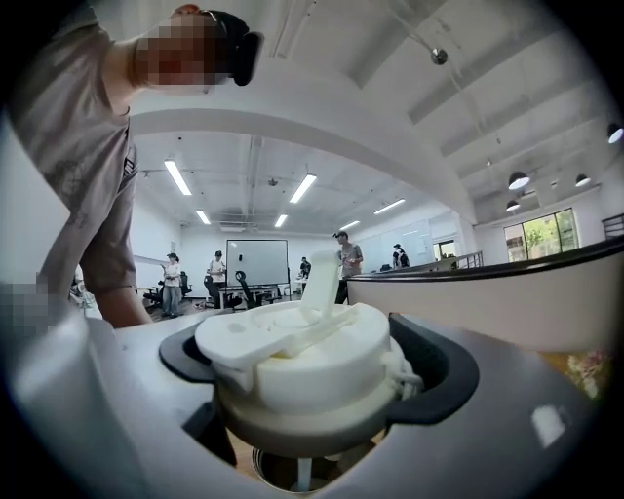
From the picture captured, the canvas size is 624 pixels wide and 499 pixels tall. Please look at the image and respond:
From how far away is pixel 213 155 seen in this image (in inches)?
98.08

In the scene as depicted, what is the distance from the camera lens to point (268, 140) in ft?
8.40

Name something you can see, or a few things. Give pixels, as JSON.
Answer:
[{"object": "lid", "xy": [303, 365]}]

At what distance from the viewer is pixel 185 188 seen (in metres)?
2.46

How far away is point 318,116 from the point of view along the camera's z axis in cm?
105.8

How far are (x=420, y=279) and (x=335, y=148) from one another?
1308 millimetres

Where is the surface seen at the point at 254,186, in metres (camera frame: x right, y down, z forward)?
(-1.593, -1.630, 3.821)

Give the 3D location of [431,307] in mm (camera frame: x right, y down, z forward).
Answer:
(479, 252, 468)

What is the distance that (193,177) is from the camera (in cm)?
299.0

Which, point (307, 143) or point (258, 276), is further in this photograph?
point (258, 276)

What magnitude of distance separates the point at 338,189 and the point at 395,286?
4675 millimetres

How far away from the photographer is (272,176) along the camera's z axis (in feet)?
12.54

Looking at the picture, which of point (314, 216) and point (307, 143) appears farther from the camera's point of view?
point (314, 216)

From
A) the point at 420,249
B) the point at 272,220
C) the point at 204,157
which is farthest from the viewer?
the point at 272,220

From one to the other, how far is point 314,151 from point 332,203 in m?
2.88

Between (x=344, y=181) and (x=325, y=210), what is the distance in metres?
2.09

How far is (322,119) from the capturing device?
1.07 meters

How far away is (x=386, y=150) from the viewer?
1402mm
